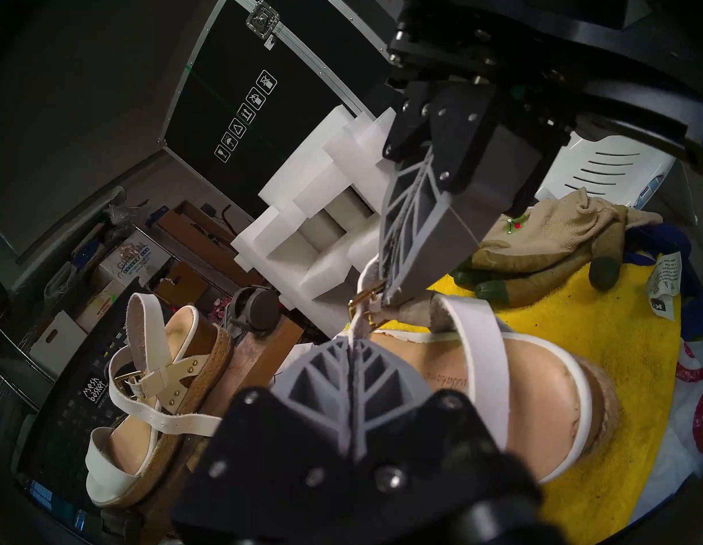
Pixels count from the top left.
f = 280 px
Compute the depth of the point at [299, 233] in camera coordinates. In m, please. approximately 1.275 m
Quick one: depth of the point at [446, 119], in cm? approximately 8.4 cm
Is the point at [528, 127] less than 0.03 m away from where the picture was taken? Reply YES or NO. NO
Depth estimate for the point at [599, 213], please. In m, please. approximately 0.199 m
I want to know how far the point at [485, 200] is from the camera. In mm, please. approximately 85 mm
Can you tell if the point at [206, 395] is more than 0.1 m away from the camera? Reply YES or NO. YES
